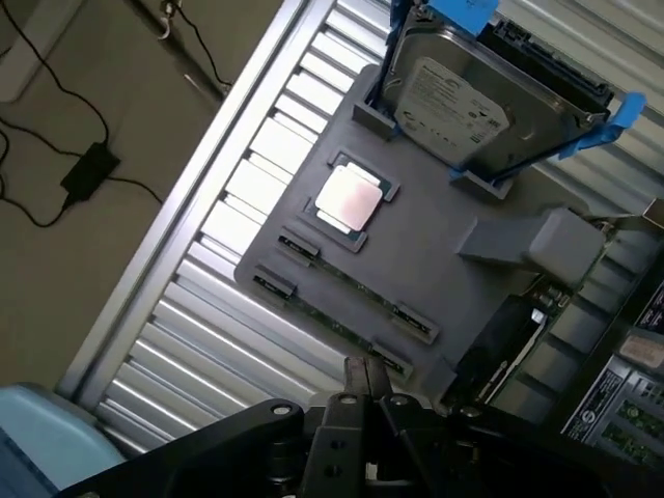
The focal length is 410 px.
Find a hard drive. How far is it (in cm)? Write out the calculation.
Location: (461, 100)
Edges: (398, 40), (561, 146)
Apparent span = √((561 − 398)² + (146 − 40)²) = 194 px
Real span ≈ 9.9 cm
Distance from the camera = focal length × real span ÷ apparent span = 410 × 9.9 ÷ 194 = 20.9 cm
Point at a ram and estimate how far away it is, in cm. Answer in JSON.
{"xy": [334, 323], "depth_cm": 32.9}
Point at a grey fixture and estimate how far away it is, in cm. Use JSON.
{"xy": [436, 266], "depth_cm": 32.7}
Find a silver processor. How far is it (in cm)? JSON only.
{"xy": [350, 200], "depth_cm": 31.2}
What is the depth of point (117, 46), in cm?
116.4
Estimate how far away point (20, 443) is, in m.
0.301
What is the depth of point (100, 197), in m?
1.183
